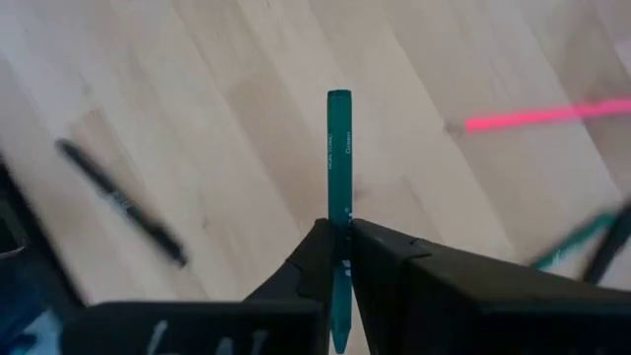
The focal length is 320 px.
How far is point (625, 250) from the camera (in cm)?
25.4
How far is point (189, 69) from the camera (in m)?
0.259
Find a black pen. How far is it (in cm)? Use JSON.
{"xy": [114, 195], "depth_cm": 25.9}
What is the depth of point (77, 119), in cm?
26.4
